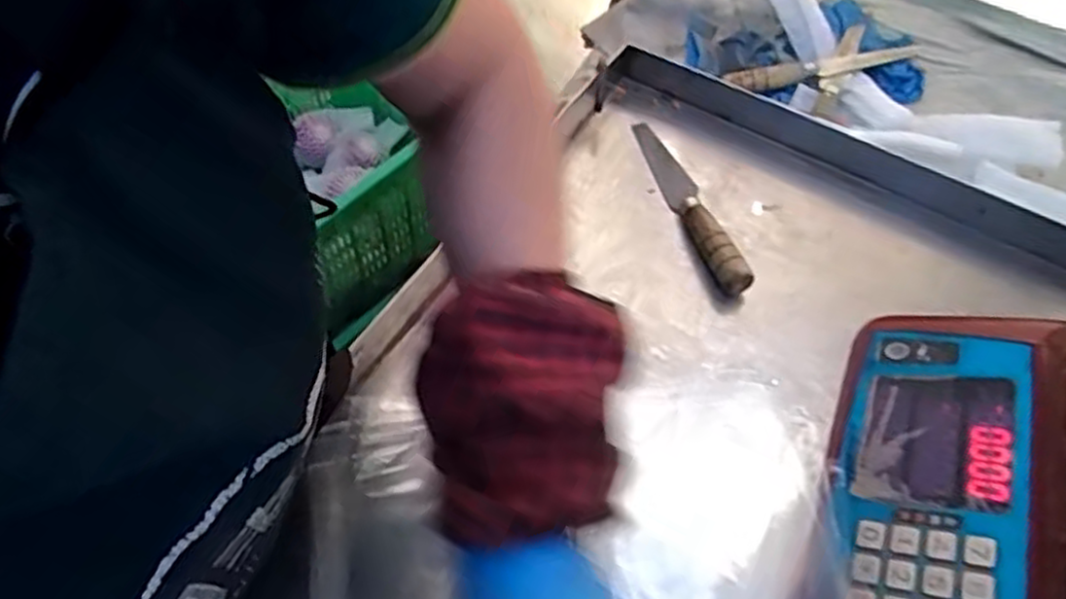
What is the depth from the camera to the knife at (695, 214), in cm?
62.5
